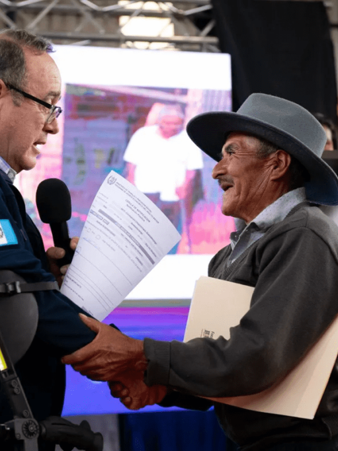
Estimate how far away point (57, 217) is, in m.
2.03
